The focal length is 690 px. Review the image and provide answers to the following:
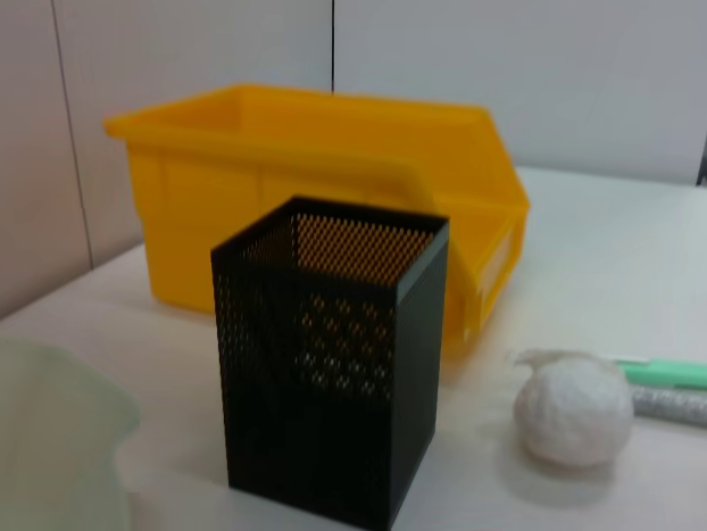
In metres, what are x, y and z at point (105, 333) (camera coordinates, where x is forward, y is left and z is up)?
(0.405, 0.145, -0.040)

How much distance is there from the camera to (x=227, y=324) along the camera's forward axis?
256mm

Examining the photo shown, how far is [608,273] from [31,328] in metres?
0.380

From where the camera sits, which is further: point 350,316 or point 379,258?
point 379,258

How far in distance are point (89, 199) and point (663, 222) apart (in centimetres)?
45.3

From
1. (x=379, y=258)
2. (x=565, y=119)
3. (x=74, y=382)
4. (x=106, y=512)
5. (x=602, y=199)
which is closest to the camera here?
(x=106, y=512)

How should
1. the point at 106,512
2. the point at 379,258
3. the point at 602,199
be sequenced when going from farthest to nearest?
the point at 602,199 > the point at 379,258 > the point at 106,512

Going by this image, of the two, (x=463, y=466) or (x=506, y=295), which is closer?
(x=463, y=466)

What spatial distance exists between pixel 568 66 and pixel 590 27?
4.0 cm

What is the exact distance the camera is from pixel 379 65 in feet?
2.533

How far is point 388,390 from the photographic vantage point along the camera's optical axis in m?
0.244

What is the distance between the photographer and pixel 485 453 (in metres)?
0.314

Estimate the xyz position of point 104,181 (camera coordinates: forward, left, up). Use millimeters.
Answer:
(491, 176, 60)

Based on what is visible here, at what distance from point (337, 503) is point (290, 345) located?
69mm

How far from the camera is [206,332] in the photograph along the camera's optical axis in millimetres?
408

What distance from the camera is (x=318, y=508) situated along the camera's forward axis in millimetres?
276

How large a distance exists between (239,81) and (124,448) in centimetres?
39.8

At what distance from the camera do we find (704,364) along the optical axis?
0.365 m

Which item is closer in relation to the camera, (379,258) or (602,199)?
(379,258)

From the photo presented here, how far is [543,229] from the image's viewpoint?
56.7cm

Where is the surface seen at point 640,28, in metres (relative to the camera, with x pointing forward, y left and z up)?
(0.669, -0.274, 0.226)

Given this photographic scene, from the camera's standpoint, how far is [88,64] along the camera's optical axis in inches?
18.02

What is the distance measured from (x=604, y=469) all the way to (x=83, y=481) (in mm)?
214
